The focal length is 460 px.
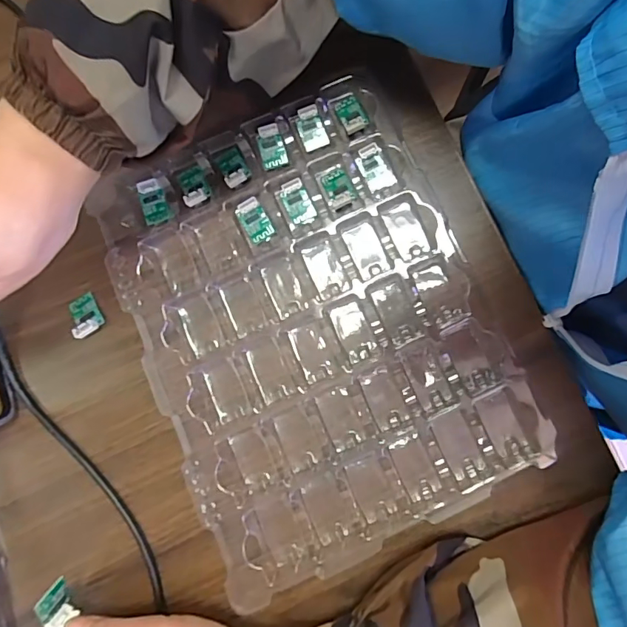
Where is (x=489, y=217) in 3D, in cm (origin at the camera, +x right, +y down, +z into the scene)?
(11.9, -6.6, 29.3)

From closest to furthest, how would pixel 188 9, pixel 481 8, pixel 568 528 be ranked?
pixel 481 8 → pixel 188 9 → pixel 568 528

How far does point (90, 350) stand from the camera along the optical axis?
1.093ft

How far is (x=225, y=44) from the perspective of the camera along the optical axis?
0.760ft

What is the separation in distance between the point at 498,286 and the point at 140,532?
273 mm

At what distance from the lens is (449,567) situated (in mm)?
271

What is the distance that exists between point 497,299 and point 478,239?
0.04 metres

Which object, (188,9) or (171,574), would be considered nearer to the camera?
(188,9)

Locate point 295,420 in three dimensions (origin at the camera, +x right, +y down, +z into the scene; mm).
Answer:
(-9, 65, 309)

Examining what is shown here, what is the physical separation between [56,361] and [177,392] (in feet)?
0.27

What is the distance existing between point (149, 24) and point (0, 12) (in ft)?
0.76

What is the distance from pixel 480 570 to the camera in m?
0.26

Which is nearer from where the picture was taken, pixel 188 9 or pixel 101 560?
pixel 188 9

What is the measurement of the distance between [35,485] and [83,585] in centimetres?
6.7

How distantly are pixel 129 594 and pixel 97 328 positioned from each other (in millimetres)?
161

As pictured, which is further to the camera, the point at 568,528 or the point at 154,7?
the point at 568,528

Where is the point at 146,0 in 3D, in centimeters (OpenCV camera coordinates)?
(-7.5, -14.2, 20.3)

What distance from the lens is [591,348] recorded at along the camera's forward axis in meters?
0.25

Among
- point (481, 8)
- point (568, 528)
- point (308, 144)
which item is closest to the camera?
point (481, 8)

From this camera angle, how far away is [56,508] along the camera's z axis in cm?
33.0

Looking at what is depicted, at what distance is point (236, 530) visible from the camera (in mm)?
315

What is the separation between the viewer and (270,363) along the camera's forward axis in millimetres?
315

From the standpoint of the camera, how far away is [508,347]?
11.35 inches
